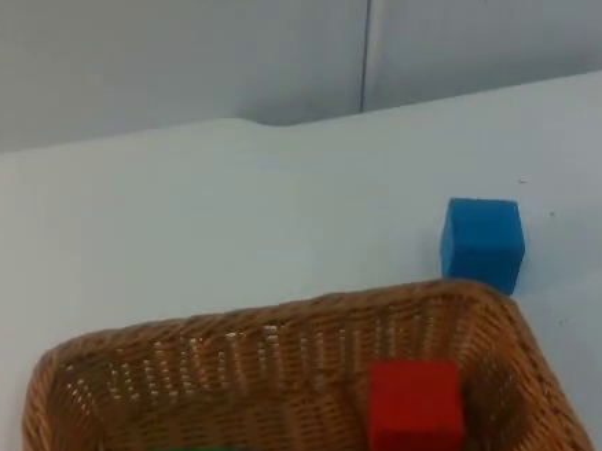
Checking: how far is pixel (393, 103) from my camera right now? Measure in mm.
823 mm
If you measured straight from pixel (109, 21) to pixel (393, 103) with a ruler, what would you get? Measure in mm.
285 mm
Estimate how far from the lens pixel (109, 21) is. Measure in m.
0.675 m
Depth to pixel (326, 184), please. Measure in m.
0.701 m
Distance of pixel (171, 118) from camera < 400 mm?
No
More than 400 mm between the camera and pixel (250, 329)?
Yes
